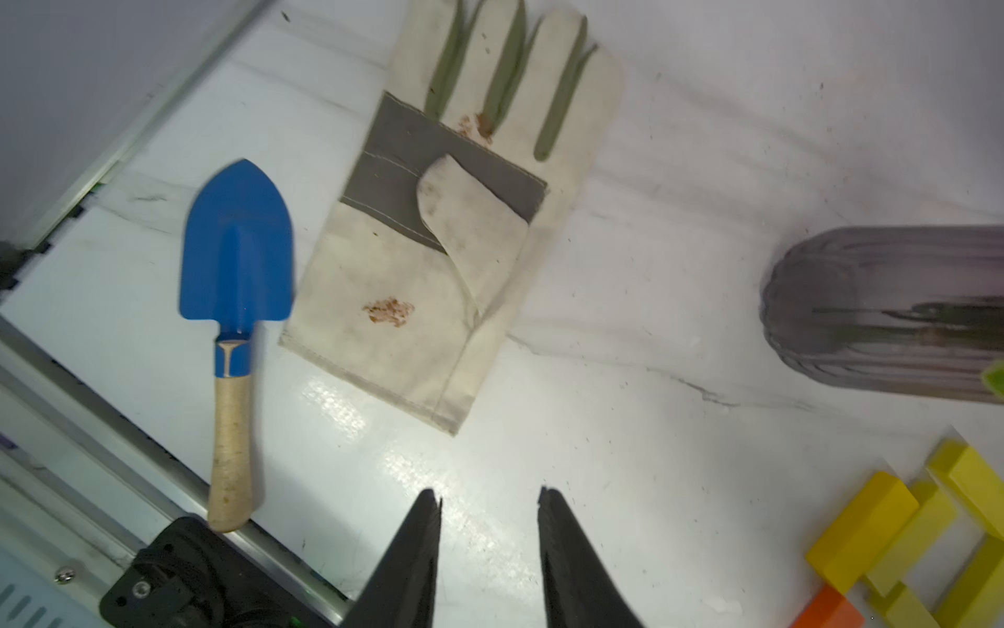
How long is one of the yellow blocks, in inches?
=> 3.7 inches or so.
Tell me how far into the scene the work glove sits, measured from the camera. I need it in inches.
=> Somewhere near 8.8 inches.
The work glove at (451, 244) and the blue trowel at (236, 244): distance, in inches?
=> approx 5.2 inches
